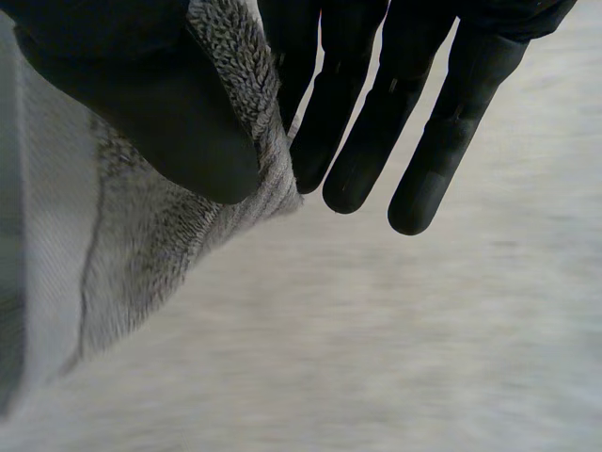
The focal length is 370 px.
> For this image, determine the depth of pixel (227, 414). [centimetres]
54.8 cm
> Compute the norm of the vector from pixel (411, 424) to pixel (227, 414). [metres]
0.302 m
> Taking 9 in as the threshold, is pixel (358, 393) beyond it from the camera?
Yes
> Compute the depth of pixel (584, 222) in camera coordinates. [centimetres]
67.9 cm
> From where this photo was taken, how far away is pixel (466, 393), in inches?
24.7 in
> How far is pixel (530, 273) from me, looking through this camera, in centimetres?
65.5 cm
